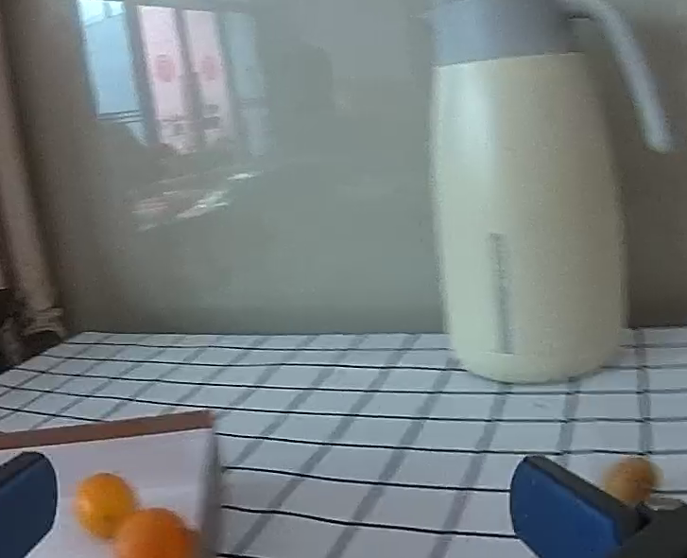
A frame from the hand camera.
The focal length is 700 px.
**Question:** In terms of distance from the camera, does the tray at [77, 438] exceed the jug at [530, 192]?
**Answer:** No

**Question:** In terms of distance from the camera, does the point at [254, 485] exceed the point at [394, 110]?
**Answer:** No

**Question:** In terms of distance from the camera, does the point at [588, 158] exceed the point at [645, 278]?
**Answer:** No

**Question:** In terms of distance from the camera, does the point at [188, 290] exceed the point at [544, 423]?
**Answer:** Yes

**Question:** Tell me the distance between the tray at [77, 438] and the jug at [530, 192].
**Answer:** Around 30.9 centimetres

**Question:** What's the depth of the point at [494, 433] in this frame?
**Answer:** Around 40.4 centimetres

